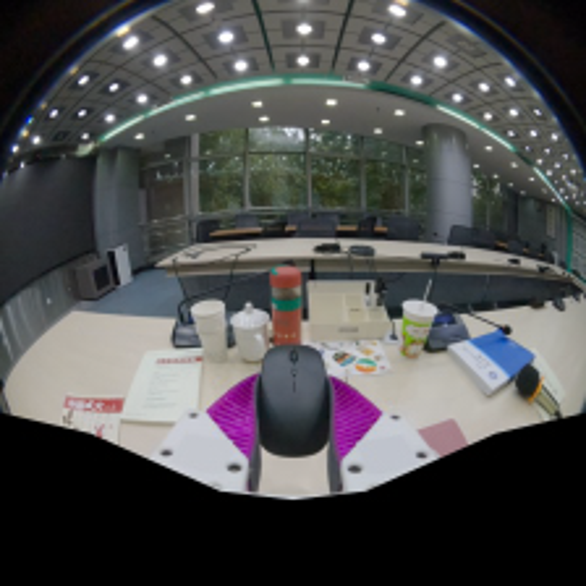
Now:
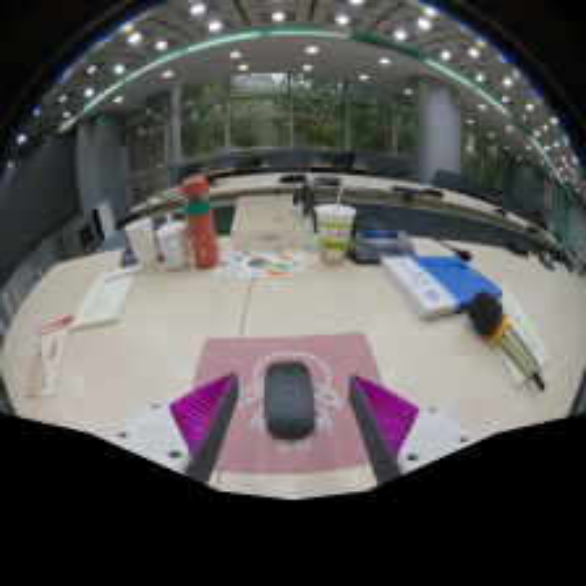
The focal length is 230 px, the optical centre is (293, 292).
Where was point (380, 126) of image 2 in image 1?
[390, 181]
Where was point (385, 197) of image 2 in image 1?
[415, 265]
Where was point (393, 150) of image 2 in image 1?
[406, 207]
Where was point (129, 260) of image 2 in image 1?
[183, 338]
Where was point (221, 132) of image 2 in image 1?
[236, 186]
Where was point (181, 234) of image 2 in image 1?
[264, 327]
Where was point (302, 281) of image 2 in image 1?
[392, 377]
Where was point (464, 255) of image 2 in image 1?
[505, 329]
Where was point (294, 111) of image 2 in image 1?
[310, 168]
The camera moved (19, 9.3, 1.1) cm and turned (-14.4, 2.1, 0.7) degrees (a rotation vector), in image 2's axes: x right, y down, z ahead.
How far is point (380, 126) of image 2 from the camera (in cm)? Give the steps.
Match in image 1: (390, 181)
Lens distortion: too large to triangulate
Depth by eye ≈ 417.3 cm
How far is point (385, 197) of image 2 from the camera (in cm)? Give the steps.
Match in image 1: (415, 265)
Lens distortion: too large to triangulate
Depth by eye ≈ 156.3 cm
